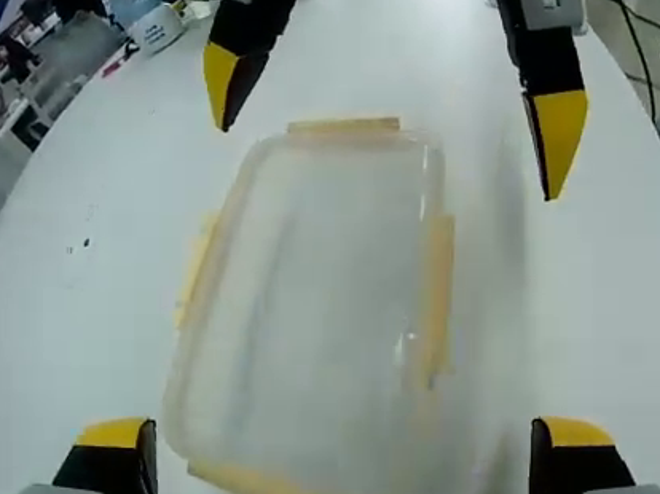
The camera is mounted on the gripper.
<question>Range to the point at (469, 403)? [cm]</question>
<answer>About 15.5cm from the camera.</answer>
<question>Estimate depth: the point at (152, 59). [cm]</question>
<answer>It's roughly 56.5cm from the lens.</answer>
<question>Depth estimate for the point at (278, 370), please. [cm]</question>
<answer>About 19.1cm from the camera.</answer>
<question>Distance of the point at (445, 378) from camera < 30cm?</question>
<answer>Yes</answer>
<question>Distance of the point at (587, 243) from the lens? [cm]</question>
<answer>About 17.6cm.</answer>
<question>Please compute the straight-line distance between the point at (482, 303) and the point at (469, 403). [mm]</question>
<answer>That's roughly 58mm.</answer>
